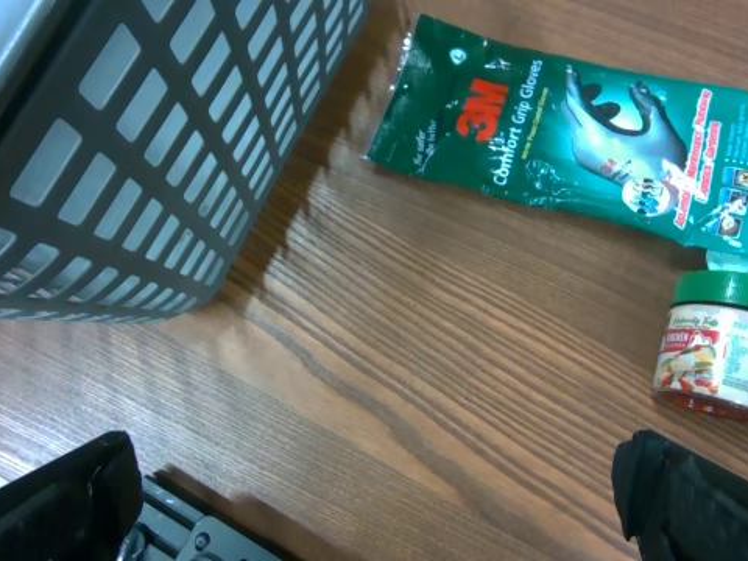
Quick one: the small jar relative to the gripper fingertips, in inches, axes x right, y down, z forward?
8.1, 0.6, 8.3
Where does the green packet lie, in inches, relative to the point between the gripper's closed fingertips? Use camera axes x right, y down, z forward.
7.7, -5.0, 10.7
